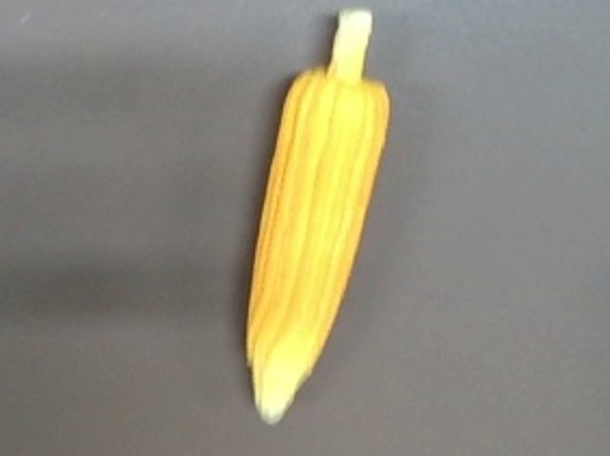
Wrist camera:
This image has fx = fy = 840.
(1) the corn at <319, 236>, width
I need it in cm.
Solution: Approximately 4.9cm.
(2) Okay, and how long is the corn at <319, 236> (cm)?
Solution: Approximately 21.2cm.
